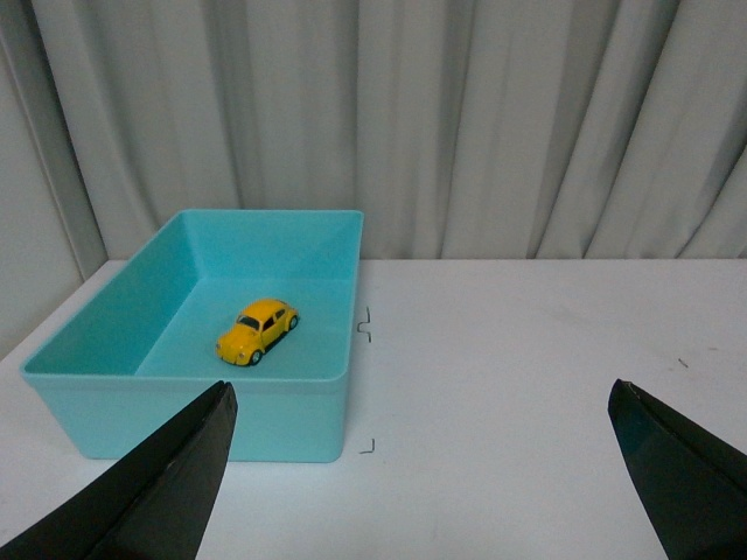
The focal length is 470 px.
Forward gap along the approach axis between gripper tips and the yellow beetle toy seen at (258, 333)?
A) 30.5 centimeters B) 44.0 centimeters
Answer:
A
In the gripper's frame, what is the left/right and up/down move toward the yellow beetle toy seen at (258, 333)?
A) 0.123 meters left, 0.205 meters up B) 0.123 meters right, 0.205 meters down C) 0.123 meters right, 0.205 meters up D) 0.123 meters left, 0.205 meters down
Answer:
D
